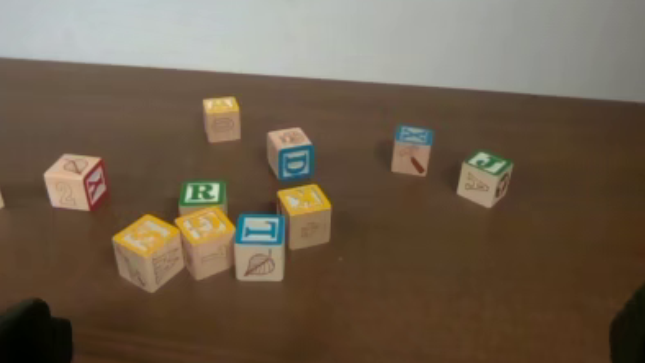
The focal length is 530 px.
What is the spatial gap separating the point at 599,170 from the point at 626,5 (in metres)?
0.199

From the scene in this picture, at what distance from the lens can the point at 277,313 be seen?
1.070ft

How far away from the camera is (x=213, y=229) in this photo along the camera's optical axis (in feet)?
1.115

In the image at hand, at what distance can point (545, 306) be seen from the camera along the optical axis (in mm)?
339

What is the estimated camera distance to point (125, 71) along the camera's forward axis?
62.9 centimetres

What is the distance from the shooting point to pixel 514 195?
438 millimetres

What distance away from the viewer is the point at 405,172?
0.459 metres

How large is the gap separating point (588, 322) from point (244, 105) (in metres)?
0.373

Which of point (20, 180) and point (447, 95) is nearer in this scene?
point (20, 180)

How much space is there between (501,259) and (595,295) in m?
0.060

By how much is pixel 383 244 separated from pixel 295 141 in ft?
0.382

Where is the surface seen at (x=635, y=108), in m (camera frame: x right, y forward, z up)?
(0.350, 0.590, 0.082)

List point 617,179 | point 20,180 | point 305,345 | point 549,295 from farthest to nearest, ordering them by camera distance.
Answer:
point 617,179
point 20,180
point 549,295
point 305,345

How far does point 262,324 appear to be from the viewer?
319 mm

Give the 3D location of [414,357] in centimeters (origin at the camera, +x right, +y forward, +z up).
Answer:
(5.1, 30.5, -9.7)

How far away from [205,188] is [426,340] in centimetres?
17.9

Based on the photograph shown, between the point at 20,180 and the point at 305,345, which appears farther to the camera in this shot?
the point at 20,180

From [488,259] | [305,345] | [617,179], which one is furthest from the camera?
[617,179]

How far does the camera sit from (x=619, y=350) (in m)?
0.096

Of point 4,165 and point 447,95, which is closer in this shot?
point 4,165

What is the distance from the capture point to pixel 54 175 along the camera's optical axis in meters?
0.385

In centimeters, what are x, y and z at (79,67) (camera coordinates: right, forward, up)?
(-29.4, 62.8, 13.8)

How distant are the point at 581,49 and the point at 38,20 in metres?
0.631
